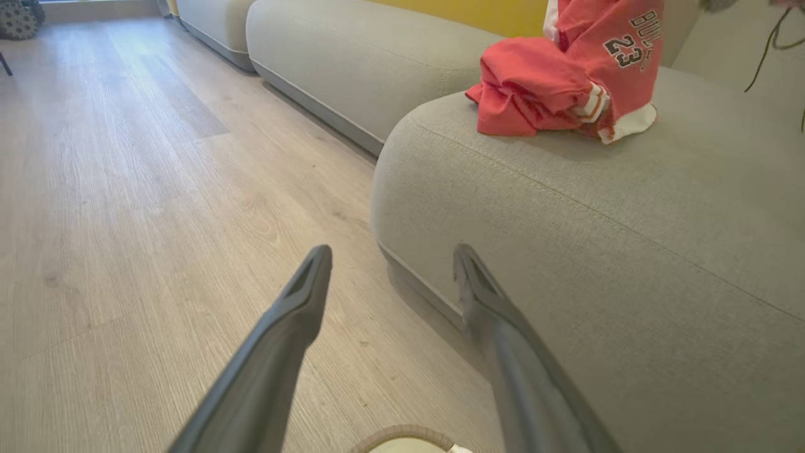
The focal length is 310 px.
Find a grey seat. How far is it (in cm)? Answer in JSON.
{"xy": [597, 208], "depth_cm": 29.4}
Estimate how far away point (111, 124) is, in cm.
101.0
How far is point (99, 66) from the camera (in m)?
1.443
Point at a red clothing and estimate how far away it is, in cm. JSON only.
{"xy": [534, 95], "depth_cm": 33.1}
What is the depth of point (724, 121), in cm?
45.6
